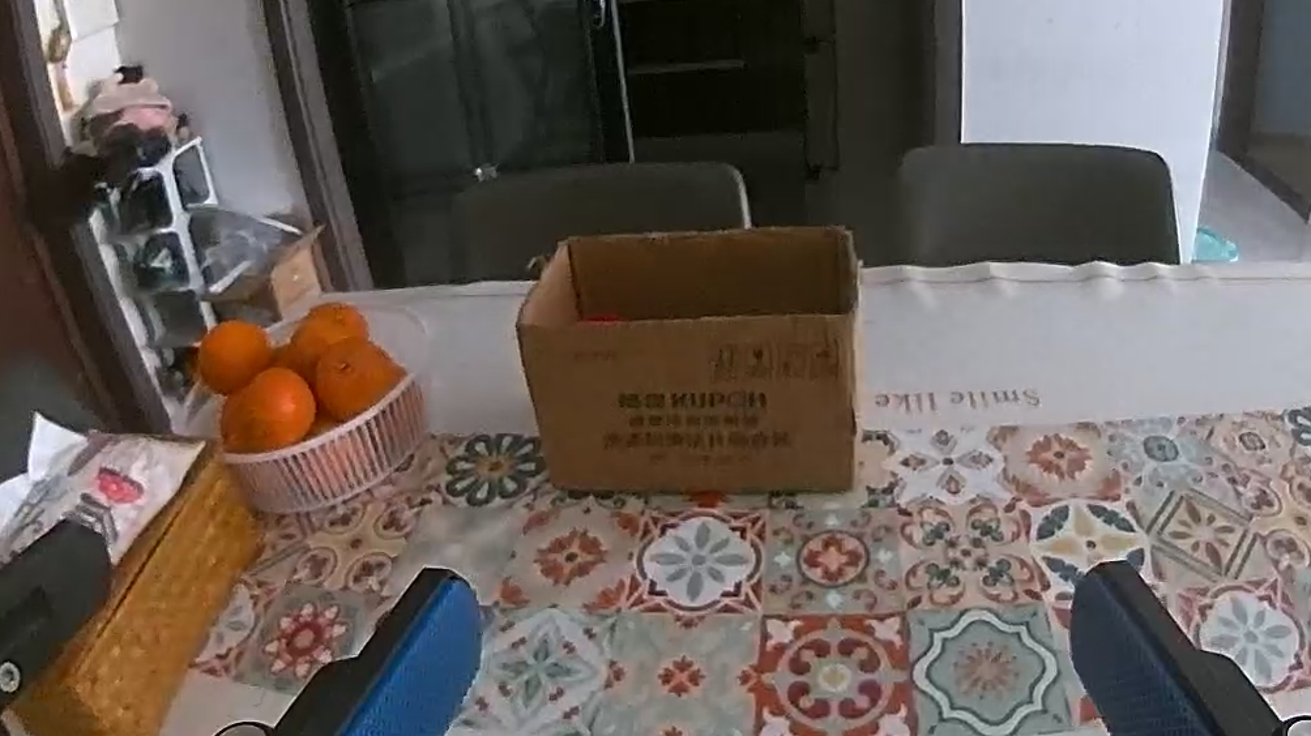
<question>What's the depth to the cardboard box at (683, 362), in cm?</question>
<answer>53.6 cm</answer>
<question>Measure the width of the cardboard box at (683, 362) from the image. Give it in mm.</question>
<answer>228 mm</answer>
